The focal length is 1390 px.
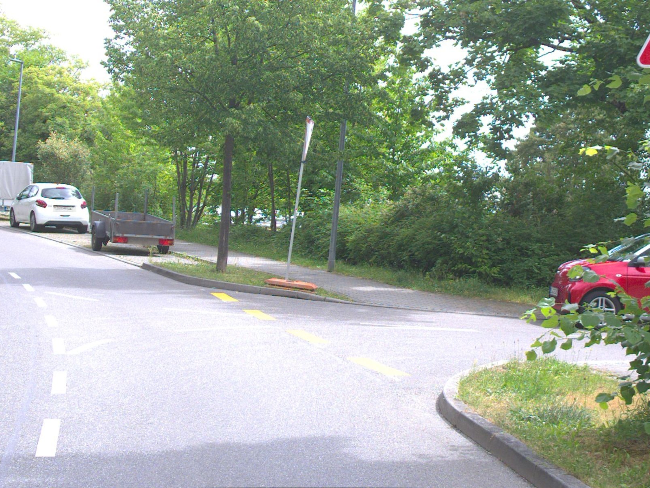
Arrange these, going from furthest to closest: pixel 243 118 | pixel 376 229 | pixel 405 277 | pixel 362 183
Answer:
pixel 362 183, pixel 376 229, pixel 405 277, pixel 243 118

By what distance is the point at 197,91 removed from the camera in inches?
1059

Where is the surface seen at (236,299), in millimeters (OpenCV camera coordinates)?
(-1412, 869, 22173)

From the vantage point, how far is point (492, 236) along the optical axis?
2621 cm

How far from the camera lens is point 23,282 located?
2390cm

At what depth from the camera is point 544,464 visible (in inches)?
319

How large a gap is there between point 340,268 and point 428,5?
594 cm

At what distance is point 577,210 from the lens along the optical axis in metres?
28.9

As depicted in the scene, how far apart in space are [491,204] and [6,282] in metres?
9.21

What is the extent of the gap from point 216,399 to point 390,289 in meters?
14.1

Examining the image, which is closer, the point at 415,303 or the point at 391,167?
the point at 415,303

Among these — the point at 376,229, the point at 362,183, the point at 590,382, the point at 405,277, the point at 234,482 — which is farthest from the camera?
the point at 362,183

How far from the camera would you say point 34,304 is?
20257mm

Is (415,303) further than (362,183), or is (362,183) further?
(362,183)

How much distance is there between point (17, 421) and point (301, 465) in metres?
2.53

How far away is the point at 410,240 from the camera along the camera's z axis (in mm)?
28668

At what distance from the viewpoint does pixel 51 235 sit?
39.9 m

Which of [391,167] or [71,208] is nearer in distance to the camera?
[391,167]

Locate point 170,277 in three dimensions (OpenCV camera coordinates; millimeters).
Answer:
(-2921, 642, 26352)

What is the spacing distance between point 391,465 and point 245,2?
57.1ft

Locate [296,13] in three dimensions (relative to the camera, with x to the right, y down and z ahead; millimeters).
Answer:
(-510, -4129, 25130)

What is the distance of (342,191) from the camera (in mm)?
32775

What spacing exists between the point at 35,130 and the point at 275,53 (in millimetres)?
34822
